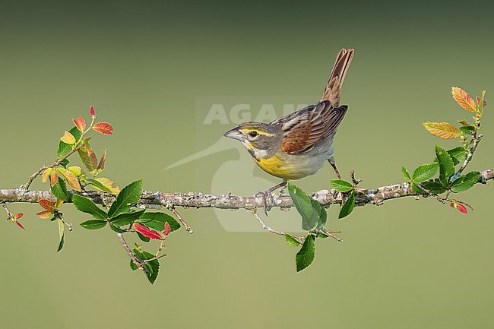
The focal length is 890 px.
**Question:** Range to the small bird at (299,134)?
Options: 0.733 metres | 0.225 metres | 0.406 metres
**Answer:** 0.733 metres

